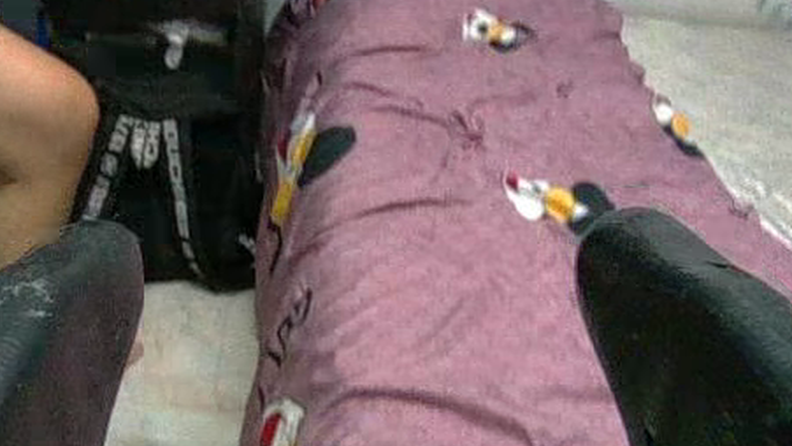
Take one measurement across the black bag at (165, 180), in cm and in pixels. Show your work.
Actual size: about 39.1 cm
Endpoints: (153, 32), (174, 278)
Size in the image = sqrt((174 - 153)^2 + (278 - 32)^2) = 247 px
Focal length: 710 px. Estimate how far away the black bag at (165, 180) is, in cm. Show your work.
Depth = focal length * actual size / size in the image = 710 * 39.1 / 247 = 112.4 cm
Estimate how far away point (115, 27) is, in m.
1.041
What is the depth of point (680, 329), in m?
0.075
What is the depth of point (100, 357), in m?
0.086
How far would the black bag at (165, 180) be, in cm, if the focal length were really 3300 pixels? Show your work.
Depth = focal length * actual size / size in the image = 3300 * 39.1 / 247 = 522.4 cm
